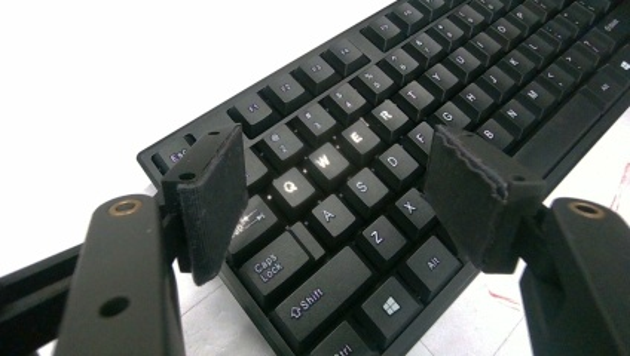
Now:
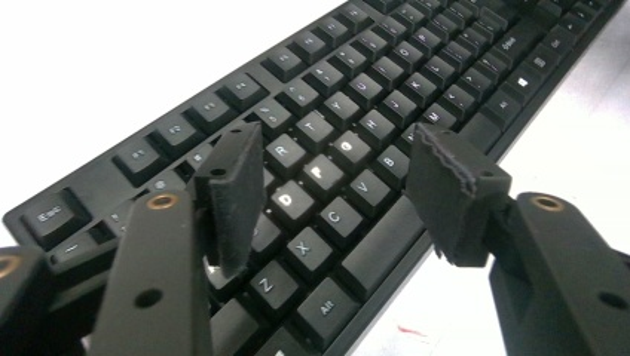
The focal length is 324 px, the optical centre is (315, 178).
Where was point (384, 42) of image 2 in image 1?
[482, 17]
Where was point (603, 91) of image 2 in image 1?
out of view
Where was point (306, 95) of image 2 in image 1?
[408, 64]
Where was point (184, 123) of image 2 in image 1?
[294, 83]
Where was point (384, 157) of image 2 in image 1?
[484, 130]
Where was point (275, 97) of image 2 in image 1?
[376, 64]
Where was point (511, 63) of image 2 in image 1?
[614, 45]
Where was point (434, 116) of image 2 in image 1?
[533, 94]
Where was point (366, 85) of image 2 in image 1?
[465, 58]
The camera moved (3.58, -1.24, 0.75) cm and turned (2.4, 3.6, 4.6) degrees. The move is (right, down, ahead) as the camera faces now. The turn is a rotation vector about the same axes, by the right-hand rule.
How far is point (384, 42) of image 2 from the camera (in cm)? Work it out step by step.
In image 1: (482, 17)
Lens distortion: small
Corrected for the turn = (482, 17) rotated by (-2.4, -3.6, -4.6) degrees = (442, 26)
Shift in x = 442 − 384 = 58 px
Pixels from centre = 442 − 315 = 127 px
Depth = (focal length × move right − pixels from centre × move ahead) / shift = (324 × 3.58 − 127 × 0.75) / 58 = (1159.92 − 95.25) / 58 = 1064.67 / 58 = 18.4 cm
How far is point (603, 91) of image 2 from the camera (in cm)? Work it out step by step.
In image 1: out of view, so can't triangulate
Depth by eye ≈ 21.0 cm
